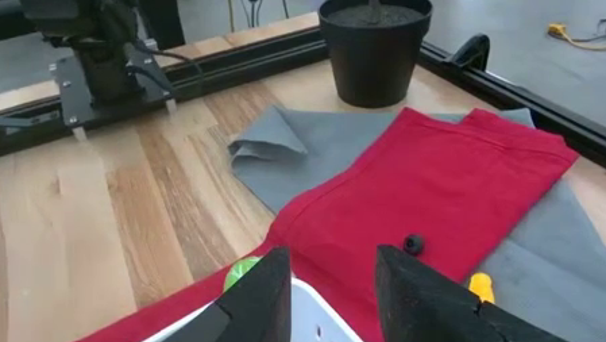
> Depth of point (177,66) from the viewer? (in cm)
57.4 cm
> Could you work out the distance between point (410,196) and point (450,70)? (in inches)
9.4 in
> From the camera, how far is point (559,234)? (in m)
0.319 m
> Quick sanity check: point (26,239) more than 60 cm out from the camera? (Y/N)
N
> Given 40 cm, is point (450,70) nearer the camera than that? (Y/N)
N
